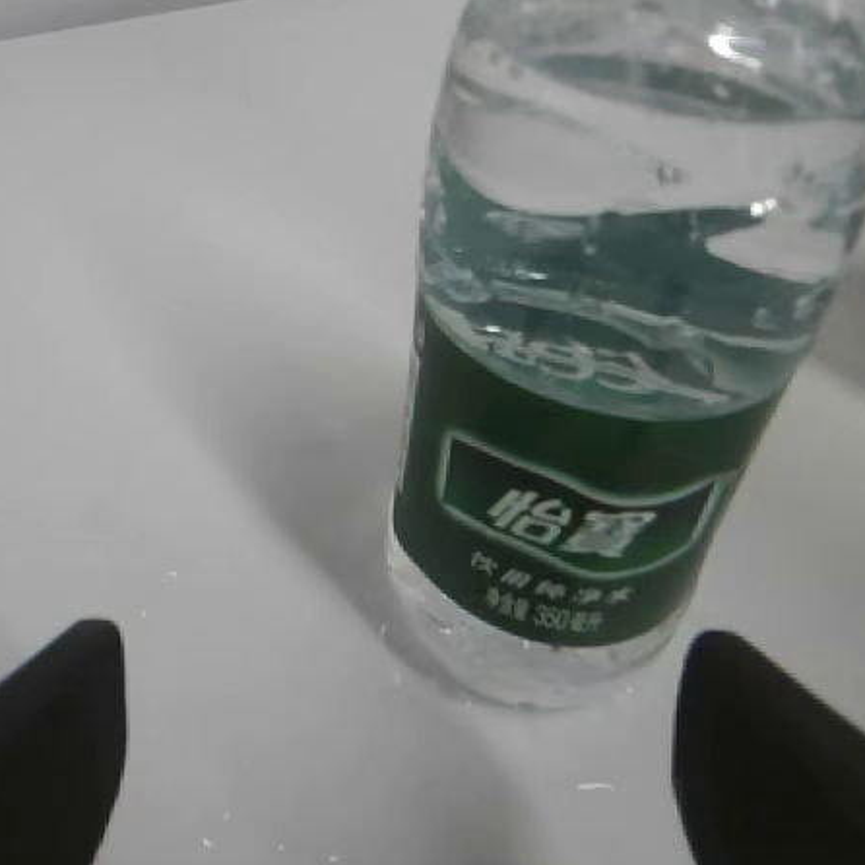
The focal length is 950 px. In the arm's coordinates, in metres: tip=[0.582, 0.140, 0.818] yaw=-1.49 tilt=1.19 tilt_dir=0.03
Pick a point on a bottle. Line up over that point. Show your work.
Bottle: pixel (555, 450)
Going straight down, the gripper lands at: (374, 834)
Offset right in the picture ≈ 0.015 m
Offset up in the picture ≈ 0.020 m
Picture right, in the arm's axes = (cos(yaw), sin(yaw)) = (cos(-1.49), sin(-1.49)) = (0.081, -0.997)
Picture up, in the arm's axes = (-sin(yaw), cos(yaw)) = (0.997, 0.081)
Move = offset right × picture right + offset up × picture up = 0.015 × (0.081, -0.997) + 0.020 × (0.997, 0.081) = (0.021, -0.013) m
Target = tip + move = (0.582, 0.140) + (0.021, -0.013) = (0.603, 0.127) m
Length of the move = √(0.021² + (-0.013)²) = 0.025 m
Lined up already (within 0.02 m)? 0.025 ≥ 0.02, so no
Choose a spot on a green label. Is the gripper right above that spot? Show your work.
Green label: pixel (563, 518)
Going straight down, the gripper lands at: (374, 834)
Offset right in the picture ≈ 0.019 m
Offset up in the picture ≈ 0.019 m
Picture right, in the arm's axes = (cos(yaw), sin(yaw)) = (cos(-1.49), sin(-1.49)) = (0.081, -0.997)
Picture up, in the arm's axes = (-sin(yaw), cos(yaw)) = (0.997, 0.081)
Move = offset right × picture right + offset up × picture up = 0.019 × (0.081, -0.997) + 0.019 × (0.997, 0.081) = (0.020, -0.017) m
Target = tip + move = (0.582, 0.140) + (0.020, -0.017) = (0.602, 0.123) m
Length of the move = √(0.020² + (-0.017)²) = 0.026 m
Lined up (within 0.02 m)? 0.026 ≥ 0.02, so no
